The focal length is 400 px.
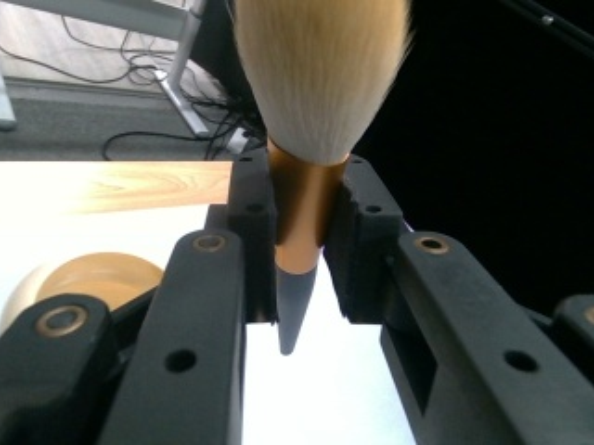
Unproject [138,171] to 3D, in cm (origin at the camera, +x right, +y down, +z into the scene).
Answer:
(-19.2, -6.2, 47.7)

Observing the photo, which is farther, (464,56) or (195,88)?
(195,88)

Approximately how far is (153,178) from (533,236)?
113.7cm

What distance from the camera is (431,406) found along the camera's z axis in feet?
0.22

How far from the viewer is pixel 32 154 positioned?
127.7cm

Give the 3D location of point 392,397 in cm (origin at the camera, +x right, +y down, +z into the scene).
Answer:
(9.1, 16.9, 39.1)

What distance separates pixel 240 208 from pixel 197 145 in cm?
179.2

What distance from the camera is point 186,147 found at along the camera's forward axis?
174.0 centimetres

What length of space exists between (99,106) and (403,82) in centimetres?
122.0

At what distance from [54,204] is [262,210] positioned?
0.37 m

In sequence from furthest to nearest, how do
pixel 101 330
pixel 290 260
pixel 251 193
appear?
1. pixel 290 260
2. pixel 251 193
3. pixel 101 330

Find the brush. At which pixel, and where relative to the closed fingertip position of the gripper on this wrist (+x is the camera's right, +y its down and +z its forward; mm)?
[307, 199], offset (4, -1, -7)

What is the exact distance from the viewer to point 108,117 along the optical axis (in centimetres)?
161.9

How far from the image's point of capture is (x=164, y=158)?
5.231ft

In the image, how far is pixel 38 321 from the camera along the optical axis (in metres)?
0.06

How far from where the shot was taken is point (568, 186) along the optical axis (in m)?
1.15

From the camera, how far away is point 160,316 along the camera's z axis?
0.06 m

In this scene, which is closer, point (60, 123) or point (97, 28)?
point (60, 123)
